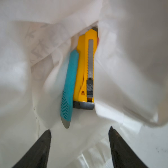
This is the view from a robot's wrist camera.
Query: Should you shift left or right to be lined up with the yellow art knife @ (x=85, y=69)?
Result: Easy: right.
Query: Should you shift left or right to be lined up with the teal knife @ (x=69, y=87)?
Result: Easy: left.
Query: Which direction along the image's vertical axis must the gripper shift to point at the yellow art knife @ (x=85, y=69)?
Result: Up from the camera's view.
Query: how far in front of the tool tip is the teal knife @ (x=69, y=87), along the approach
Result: Looks like 0.100 metres.
